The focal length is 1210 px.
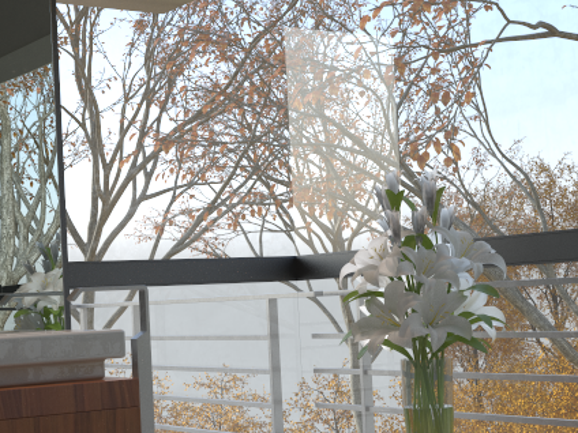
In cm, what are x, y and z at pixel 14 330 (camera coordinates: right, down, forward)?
(-88, 37, 383)

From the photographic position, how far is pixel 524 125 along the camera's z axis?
5.84 metres

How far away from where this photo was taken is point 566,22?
573 cm

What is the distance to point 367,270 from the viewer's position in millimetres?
3318

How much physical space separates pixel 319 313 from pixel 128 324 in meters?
1.16

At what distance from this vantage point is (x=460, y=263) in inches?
128

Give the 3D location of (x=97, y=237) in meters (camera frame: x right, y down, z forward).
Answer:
(-4.00, 0.44, 25.01)

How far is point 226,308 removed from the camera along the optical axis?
23.0 feet

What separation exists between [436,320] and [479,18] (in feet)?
10.6

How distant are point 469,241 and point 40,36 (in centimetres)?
160

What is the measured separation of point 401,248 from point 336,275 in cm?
114

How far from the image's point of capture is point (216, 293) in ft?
22.8

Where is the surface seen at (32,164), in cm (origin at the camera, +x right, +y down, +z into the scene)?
(-84, -17, 392)

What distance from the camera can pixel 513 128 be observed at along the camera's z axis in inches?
231

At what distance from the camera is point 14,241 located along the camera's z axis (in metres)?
3.86

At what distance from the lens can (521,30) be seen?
19.3ft
